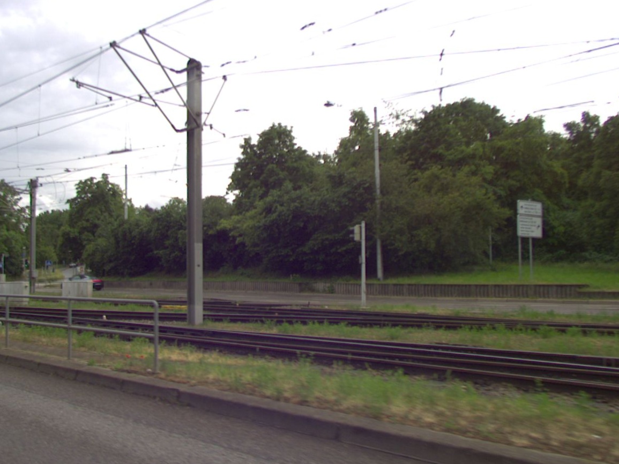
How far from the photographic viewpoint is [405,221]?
3203 centimetres

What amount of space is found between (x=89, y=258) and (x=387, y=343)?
43110 mm

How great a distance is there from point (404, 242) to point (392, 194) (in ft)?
12.3

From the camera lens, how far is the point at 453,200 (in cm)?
3111

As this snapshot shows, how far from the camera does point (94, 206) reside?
58.3 m

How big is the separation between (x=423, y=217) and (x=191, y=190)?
19704 millimetres

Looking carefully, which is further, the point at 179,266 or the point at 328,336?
the point at 179,266

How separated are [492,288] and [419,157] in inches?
718

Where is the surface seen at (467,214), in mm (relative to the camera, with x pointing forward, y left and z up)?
(33409, -9157, 947)

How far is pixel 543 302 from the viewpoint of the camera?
25.5m

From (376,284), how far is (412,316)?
44.3ft

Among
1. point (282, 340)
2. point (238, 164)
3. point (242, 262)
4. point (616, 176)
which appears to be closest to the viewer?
point (282, 340)

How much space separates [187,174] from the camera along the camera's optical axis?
14873 millimetres

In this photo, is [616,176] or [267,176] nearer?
[616,176]

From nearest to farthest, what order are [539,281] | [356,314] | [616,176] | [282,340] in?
[282,340], [356,314], [539,281], [616,176]

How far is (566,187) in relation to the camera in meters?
47.2

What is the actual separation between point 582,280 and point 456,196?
738cm

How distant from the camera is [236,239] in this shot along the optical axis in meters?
39.5

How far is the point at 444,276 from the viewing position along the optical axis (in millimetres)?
33082

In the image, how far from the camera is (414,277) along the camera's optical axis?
3316cm

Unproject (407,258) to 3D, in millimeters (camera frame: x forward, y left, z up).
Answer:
(33919, -5880, -1622)

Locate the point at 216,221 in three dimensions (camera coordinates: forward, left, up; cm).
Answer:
(3980, 698, 79)

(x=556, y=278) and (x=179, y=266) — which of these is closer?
(x=556, y=278)
